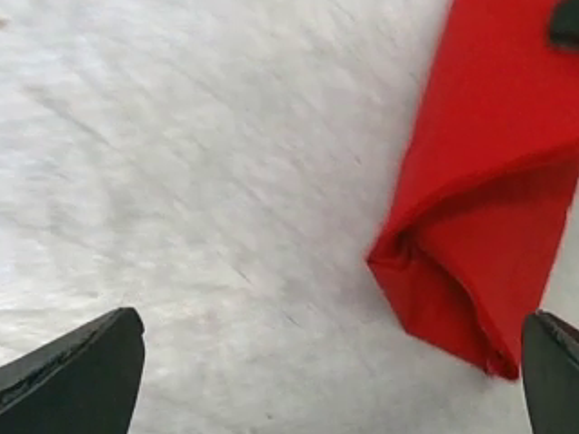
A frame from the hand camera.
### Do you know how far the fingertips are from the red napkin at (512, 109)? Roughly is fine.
107 mm.

